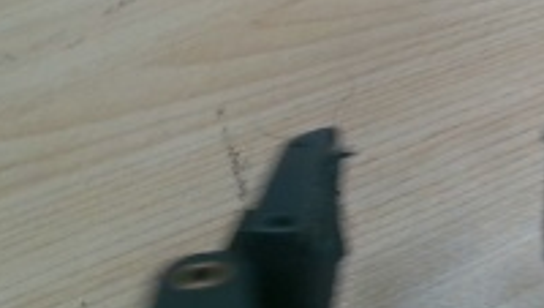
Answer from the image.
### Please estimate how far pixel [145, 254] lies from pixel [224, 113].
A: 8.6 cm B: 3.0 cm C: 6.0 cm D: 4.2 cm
D: 4.2 cm

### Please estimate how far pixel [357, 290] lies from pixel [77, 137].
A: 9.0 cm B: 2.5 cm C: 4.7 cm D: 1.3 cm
A: 9.0 cm

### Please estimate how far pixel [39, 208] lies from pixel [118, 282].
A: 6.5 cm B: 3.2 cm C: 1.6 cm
B: 3.2 cm

